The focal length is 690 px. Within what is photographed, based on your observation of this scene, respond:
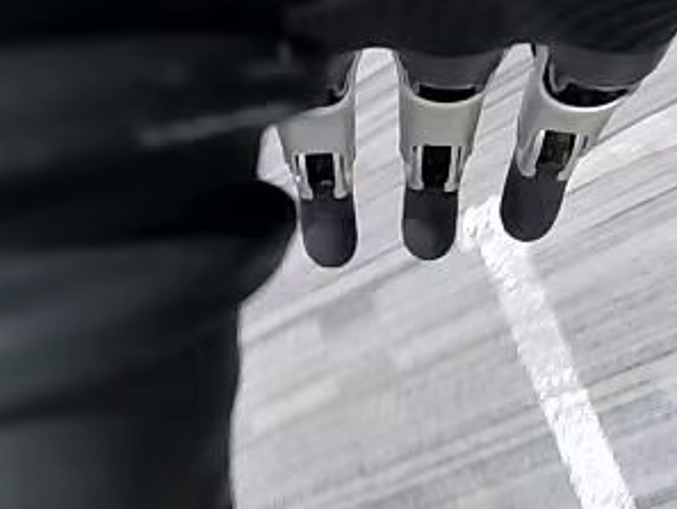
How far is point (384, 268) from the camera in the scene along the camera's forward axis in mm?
686

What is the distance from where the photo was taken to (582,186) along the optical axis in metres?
0.596

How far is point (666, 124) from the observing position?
0.569 meters

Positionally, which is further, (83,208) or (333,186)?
(333,186)

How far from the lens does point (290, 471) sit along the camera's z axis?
698 millimetres

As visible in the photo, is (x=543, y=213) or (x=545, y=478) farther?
(x=545, y=478)

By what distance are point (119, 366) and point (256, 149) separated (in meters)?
0.022

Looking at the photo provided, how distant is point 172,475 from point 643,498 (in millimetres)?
556

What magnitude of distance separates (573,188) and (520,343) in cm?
14.5

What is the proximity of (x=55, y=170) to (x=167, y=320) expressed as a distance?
0.014 m

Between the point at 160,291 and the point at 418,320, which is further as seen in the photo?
the point at 418,320

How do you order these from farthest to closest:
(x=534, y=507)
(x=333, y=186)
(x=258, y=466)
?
(x=258, y=466), (x=534, y=507), (x=333, y=186)

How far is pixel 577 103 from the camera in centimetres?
12.6

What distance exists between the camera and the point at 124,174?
0.051 meters

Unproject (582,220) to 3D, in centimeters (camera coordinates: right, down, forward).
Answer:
(21.4, -3.0, 59.1)

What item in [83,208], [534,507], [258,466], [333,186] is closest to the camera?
[83,208]

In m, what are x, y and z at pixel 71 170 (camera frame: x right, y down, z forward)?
(-0.018, -0.006, 0.049)

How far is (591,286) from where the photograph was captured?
576 mm

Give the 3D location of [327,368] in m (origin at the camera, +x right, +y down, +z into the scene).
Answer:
(-0.011, 0.117, 0.699)

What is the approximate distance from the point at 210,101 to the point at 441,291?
0.607m

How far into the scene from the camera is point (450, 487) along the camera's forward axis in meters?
0.607

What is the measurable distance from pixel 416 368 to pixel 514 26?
581 millimetres

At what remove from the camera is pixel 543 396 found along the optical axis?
0.578 meters
